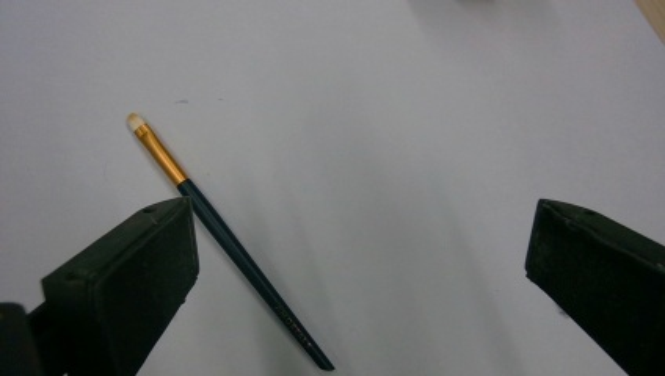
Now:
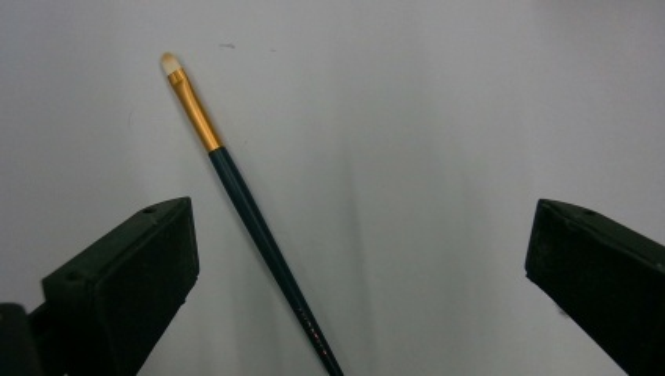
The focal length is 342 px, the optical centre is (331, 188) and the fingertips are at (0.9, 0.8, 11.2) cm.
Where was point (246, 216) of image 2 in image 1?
[216, 233]
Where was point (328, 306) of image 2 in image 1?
[305, 302]
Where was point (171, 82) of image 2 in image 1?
[137, 135]
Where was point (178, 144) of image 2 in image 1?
[148, 184]
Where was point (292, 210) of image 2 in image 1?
[261, 224]
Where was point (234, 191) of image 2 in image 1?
[203, 214]
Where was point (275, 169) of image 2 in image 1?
[237, 192]
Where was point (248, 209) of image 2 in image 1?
[218, 227]
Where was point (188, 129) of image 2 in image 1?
[156, 169]
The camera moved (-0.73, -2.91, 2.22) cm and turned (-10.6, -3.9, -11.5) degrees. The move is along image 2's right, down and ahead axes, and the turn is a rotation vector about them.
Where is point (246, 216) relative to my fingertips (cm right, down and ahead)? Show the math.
Match in image 1: (216, 233)
Lens distortion: small
Without the rotation = (216, 233) rotated by (10.6, 3.9, 11.5) degrees = (241, 149)
Shift in y = 149 - 216 = -67 px
Pixels from centre = 149 - 188 = -39 px
Depth = (focal length · move down - pixels from centre · move ahead) / shift = (342 · (-2.91) - (-39) · 2.22) / (-67) = (-995.22 - (-86.58)) / (-67) = -908.64 / (-67) = 13.6 cm
Right of the camera = (x - centre x) · depth / focal length = (246 - 331) · 13.6 / 342 = -3.4 cm
Down from the camera = (y - centre y) · depth / focal length = (216 - 188) · 13.6 / 342 = 1.1 cm
Offset = (right, down, depth) - fingertips = (-3.4, 1.1, 13.6) - (0.9, 0.8, 11.2) = (-4.3, 0.3, 2.4) cm
Between the fingers? no
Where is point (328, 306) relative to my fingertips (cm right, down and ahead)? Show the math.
Match in image 1: (305, 302)
Lens distortion: small
Without the rotation = (305, 302) rotated by (10.6, 3.9, 11.5) degrees = (314, 230)
Shift in y = 230 - 306 = -76 px
Pixels from centre = 230 - 188 = 42 px
Depth = (focal length · move down - pixels from centre · move ahead) / shift = (342 · (-2.91) - 42 · 2.22) / (-76) = (-995.22 - 93.24) / (-76) = -1088.46 / (-76) = 14.3 cm
Right of the camera = (x - centre x) · depth / focal length = (328 - 331) · 14.3 / 342 = -0.1 cm
Down from the camera = (y - centre y) · depth / focal length = (306 - 188) · 14.3 / 342 = 4.9 cm
Offset = (right, down, depth) - fingertips = (-0.1, 4.9, 14.3) - (0.9, 0.8, 11.2) = (-1.0, 4.1, 3.1) cm
Between the fingers? no
